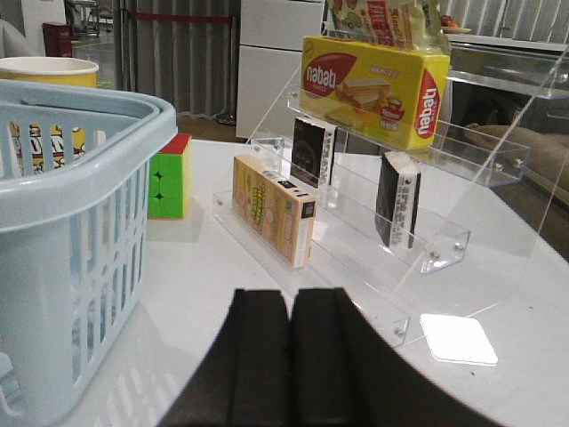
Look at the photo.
Of the point at (x=428, y=348) and the point at (x=368, y=357), which has the smaller depth? Answer: the point at (x=368, y=357)
How far is the point at (x=548, y=303) from where the picture was taken in centimeters? Answer: 47.5 centimeters
Depth order question: does the point at (x=309, y=102) come after the point at (x=165, y=126) going away from the camera? Answer yes or no. Answer: yes
Report the depth value at the point at (x=530, y=318). (Unit: centimeters) Answer: 44.9 centimeters
What's the range from the camera to the point at (x=121, y=210) in centimeters? Answer: 30.3 centimeters
